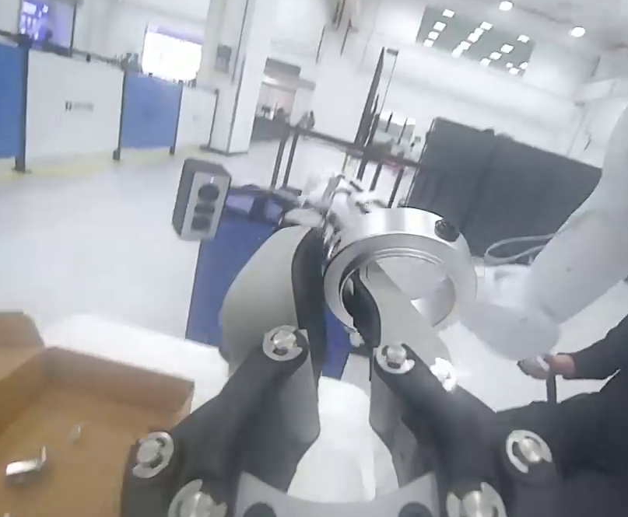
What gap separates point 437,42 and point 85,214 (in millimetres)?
5194

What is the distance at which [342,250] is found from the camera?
4.85 inches

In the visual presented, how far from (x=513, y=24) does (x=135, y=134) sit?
5.298 metres

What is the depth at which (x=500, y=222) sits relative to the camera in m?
2.369

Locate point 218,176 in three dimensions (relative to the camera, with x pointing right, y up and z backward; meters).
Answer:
(-0.083, 0.072, -0.318)

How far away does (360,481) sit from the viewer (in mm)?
499

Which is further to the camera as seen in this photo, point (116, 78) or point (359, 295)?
point (116, 78)

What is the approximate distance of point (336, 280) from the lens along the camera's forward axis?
0.416 ft

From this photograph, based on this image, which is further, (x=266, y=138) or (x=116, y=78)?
(x=266, y=138)

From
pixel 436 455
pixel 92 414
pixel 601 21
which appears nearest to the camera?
pixel 436 455

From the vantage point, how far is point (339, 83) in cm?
528.6

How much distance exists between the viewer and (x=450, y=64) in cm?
512.7

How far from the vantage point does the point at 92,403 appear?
538 mm

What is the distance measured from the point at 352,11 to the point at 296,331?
615.9 cm

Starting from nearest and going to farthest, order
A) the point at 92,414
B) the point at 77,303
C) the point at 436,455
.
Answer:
the point at 436,455
the point at 92,414
the point at 77,303

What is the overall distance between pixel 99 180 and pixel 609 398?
4091 mm

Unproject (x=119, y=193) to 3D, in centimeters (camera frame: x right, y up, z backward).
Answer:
(-179.5, 60.7, -342.1)

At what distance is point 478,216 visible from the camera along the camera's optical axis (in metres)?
2.417

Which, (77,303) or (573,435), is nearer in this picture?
(573,435)

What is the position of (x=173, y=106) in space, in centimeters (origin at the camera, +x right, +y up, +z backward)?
(-171.3, 187.7, -448.8)

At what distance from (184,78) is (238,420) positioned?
577.0 cm

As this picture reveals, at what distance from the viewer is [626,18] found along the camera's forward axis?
13.483 ft

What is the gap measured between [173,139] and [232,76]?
44.90 inches
